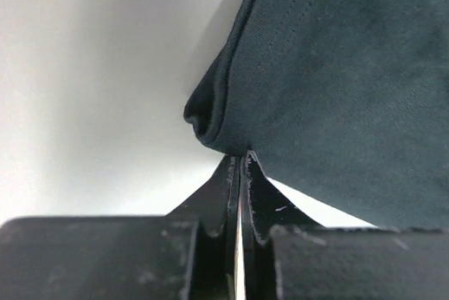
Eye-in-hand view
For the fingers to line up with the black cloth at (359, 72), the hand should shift 4.9 cm right.
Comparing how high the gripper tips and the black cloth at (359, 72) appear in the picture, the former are lower.
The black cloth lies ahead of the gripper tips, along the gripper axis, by 2.3 cm.
